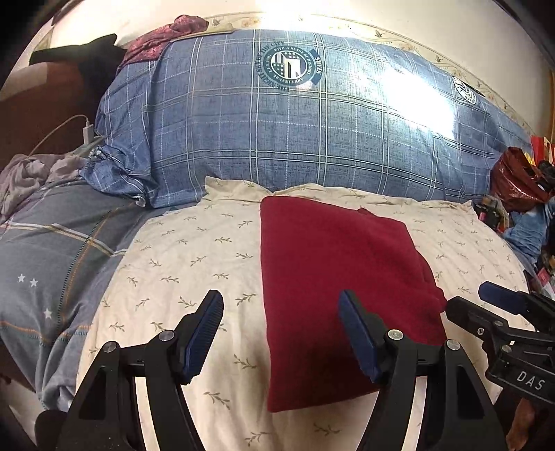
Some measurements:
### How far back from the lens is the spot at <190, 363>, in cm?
6.4

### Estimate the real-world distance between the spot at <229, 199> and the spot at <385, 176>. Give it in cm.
37.0

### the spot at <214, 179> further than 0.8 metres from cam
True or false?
false

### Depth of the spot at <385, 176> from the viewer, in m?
0.463

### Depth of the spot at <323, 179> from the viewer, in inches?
18.5

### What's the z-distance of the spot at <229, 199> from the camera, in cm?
45.6

